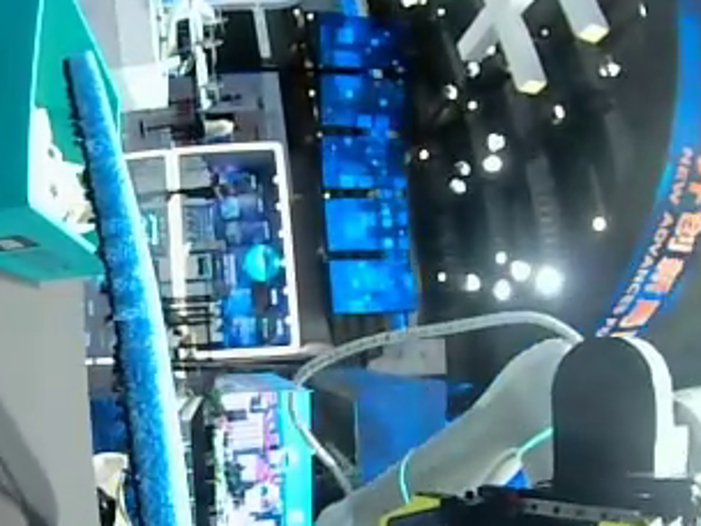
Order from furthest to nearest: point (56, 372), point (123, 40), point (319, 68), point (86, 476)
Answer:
point (319, 68)
point (123, 40)
point (86, 476)
point (56, 372)

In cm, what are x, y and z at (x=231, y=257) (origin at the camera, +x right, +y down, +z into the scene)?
(-154.7, -8.8, 630.7)

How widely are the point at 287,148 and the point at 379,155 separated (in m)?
1.30

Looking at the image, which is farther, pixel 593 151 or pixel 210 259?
pixel 210 259

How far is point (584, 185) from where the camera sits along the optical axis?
187.55 inches

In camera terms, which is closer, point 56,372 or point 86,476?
point 56,372

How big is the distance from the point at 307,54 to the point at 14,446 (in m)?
7.19

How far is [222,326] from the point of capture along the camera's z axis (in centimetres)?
616.1

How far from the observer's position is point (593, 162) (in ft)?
15.22

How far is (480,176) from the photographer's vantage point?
6.14 meters

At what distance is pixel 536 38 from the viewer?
517.0 cm

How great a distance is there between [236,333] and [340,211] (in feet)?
7.18

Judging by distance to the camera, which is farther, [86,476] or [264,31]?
[264,31]

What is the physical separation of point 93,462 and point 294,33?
7200 mm

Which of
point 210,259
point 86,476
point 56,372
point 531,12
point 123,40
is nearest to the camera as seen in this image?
point 56,372

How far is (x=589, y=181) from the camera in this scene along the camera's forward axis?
4.71m

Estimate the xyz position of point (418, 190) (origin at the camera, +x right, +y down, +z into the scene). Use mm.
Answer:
(1013, -1065, 7041)

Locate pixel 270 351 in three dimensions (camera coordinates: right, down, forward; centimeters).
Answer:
(-102.9, 114.9, 620.3)

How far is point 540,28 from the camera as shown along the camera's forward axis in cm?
509.9

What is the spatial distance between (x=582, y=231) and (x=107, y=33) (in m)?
5.13

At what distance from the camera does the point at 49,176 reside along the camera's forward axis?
0.46 m

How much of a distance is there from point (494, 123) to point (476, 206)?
1107mm

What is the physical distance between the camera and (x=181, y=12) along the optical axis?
5.01 metres
